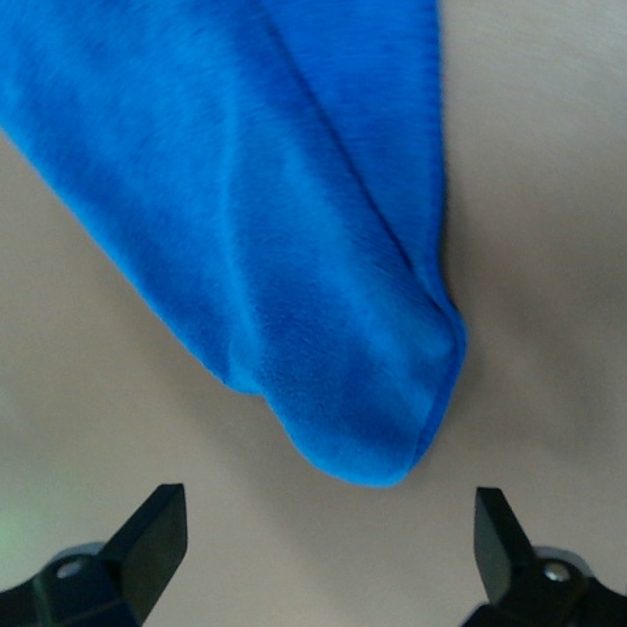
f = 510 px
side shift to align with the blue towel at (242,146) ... 33 millimetres to the left
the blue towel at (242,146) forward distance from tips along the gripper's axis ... 27 millimetres
